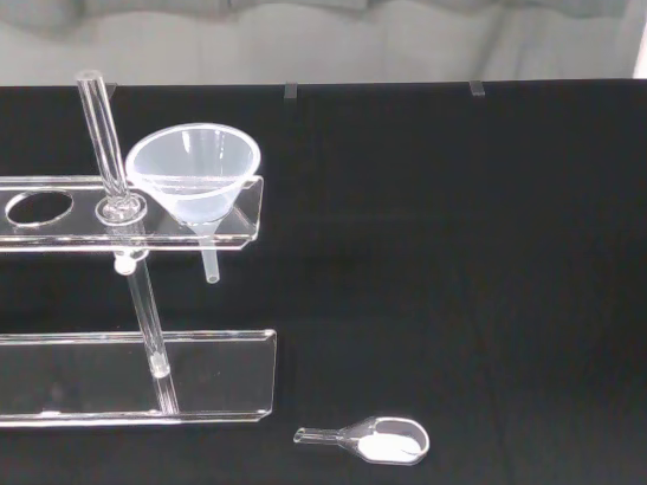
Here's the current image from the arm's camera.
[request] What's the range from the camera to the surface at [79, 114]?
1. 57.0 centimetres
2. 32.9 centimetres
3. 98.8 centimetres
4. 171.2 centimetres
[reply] 3. 98.8 centimetres
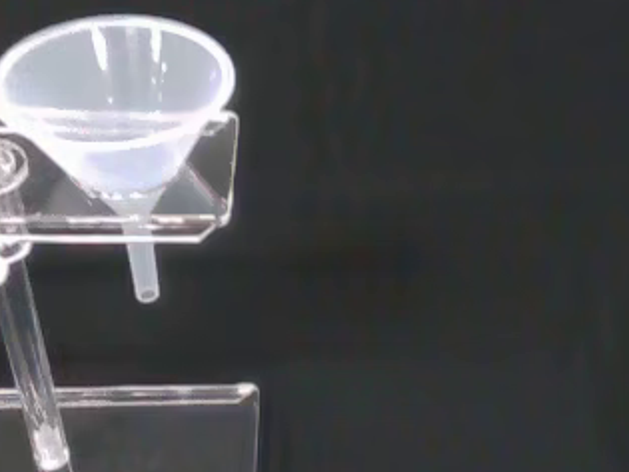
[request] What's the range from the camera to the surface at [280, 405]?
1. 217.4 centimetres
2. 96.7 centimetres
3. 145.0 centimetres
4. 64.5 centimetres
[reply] 4. 64.5 centimetres
